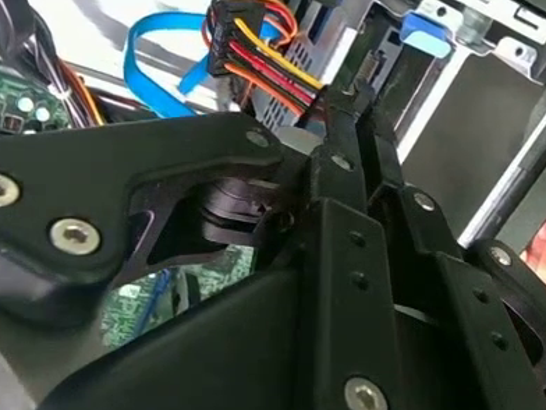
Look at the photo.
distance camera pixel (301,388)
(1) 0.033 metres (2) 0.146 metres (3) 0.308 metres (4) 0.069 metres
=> (4) 0.069 metres
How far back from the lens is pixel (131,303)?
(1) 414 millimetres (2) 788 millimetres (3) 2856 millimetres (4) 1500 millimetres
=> (1) 414 millimetres
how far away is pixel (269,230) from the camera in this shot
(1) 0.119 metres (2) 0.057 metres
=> (1) 0.119 metres
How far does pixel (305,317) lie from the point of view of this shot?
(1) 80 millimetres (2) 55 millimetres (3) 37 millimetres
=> (1) 80 millimetres
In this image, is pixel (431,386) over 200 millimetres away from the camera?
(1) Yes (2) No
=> (2) No
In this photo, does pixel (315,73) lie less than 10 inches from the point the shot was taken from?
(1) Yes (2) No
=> (1) Yes
